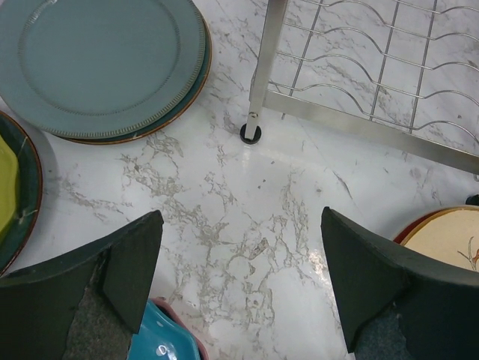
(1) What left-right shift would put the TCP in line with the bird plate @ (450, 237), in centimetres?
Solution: 19.7 cm right
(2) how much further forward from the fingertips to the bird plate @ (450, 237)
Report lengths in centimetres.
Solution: 5.3 cm
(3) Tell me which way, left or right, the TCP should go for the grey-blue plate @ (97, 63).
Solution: left
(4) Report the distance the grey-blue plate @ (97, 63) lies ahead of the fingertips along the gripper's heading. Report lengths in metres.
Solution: 0.218 m
